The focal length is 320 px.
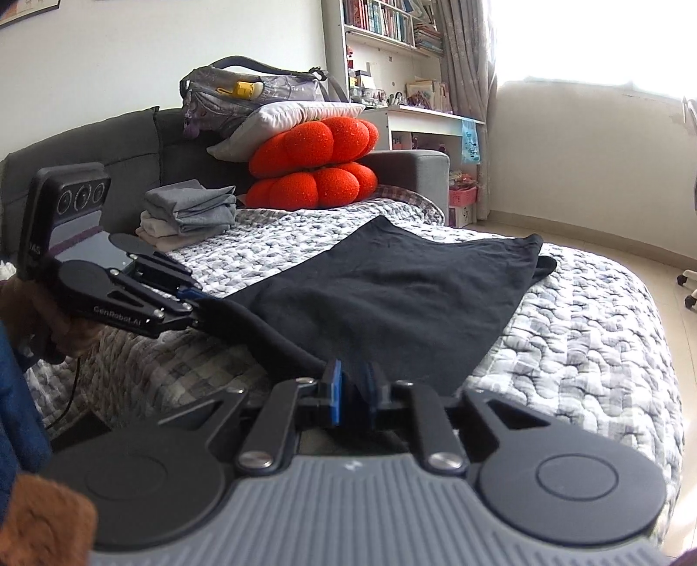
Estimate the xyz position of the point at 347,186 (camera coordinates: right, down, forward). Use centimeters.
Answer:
(-0.6, -26.4, 80.4)

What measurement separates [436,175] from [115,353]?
3.023ft

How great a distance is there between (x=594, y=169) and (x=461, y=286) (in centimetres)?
212.0

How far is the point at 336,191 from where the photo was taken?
2.607 ft

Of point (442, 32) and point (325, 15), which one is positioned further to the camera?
point (442, 32)

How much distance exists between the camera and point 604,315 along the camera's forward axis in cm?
22.5

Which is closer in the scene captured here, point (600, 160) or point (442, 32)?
point (600, 160)

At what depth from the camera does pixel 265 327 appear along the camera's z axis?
185mm

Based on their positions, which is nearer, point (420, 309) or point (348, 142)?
point (420, 309)

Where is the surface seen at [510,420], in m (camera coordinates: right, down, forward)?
(0.042, 0.034, 0.072)

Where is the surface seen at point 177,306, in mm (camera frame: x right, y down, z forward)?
(-120, 12, 204)

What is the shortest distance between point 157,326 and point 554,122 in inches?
93.73

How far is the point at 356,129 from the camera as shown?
0.788m

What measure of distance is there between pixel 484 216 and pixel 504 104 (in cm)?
86.6

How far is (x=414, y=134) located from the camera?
6.361 feet

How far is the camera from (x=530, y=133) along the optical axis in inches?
70.58

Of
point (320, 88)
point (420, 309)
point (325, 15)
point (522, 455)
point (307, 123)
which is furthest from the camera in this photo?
point (325, 15)

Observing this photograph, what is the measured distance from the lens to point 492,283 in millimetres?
272

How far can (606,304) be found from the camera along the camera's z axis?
9.61 inches

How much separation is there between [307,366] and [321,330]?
0.079 m

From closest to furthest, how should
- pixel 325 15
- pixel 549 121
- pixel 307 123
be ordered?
pixel 307 123 < pixel 325 15 < pixel 549 121

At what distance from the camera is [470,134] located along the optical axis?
1778mm

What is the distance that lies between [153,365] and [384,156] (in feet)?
2.854
